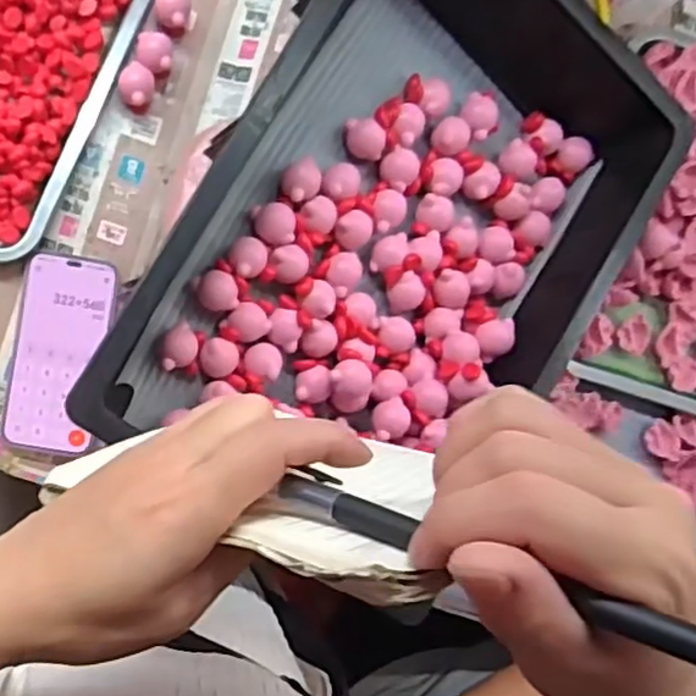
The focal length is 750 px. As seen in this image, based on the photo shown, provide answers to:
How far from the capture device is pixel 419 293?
64.1 centimetres

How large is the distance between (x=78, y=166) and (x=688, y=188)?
0.52 metres

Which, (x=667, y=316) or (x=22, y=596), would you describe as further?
(x=667, y=316)

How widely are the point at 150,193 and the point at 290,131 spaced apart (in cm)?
12.9

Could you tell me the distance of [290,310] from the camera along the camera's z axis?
1.896ft

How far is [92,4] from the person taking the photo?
0.62 m

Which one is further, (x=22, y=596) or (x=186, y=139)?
(x=186, y=139)

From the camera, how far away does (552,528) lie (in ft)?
0.61

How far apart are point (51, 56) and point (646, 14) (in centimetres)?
50.0

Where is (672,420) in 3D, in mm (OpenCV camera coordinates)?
(272, 73, 774)

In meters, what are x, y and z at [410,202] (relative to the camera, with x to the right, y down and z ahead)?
(0.038, -0.113, 0.659)

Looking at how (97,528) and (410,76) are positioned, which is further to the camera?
(410,76)

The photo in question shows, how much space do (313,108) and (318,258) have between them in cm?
11.2

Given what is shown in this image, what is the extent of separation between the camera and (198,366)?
55.5cm

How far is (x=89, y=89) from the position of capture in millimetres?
612

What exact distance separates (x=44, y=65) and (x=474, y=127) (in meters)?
0.35

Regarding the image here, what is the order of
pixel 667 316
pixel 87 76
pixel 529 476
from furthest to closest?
pixel 667 316 > pixel 87 76 > pixel 529 476

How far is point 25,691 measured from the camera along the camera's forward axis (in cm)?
29.6

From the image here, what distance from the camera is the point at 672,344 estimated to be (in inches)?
30.54

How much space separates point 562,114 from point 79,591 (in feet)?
2.09

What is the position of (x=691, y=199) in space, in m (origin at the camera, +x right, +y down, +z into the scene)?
(0.270, -0.118, 0.758)

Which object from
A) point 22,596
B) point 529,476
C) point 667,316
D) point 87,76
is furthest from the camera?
point 667,316

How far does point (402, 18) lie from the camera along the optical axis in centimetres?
66.4
